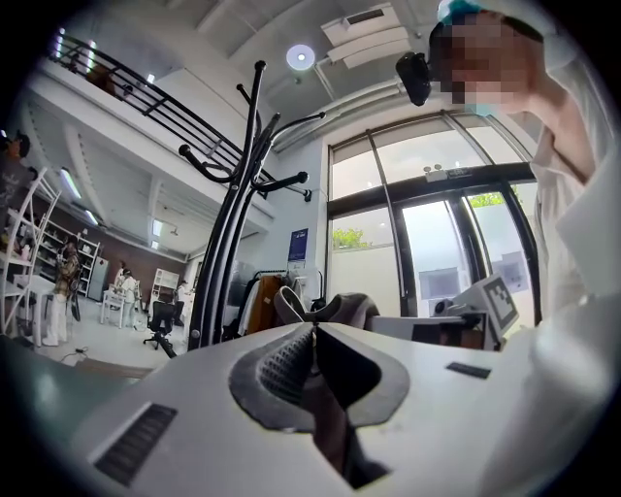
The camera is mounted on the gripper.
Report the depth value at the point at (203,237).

3.47 meters

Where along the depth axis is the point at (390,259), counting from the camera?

1.58 meters

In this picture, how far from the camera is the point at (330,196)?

2.39 meters

